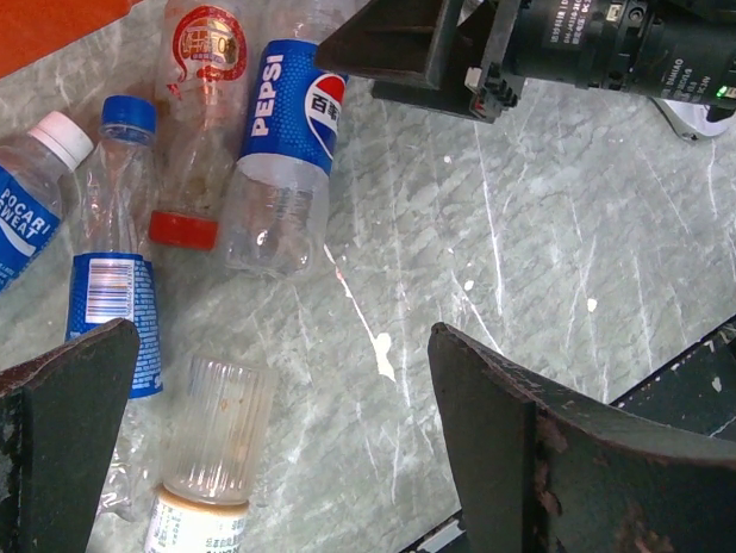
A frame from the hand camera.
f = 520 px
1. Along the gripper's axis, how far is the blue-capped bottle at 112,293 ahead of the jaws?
Estimated 7.5 centimeters.
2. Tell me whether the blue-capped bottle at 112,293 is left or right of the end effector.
For the blue-capped bottle at 112,293, it's left.
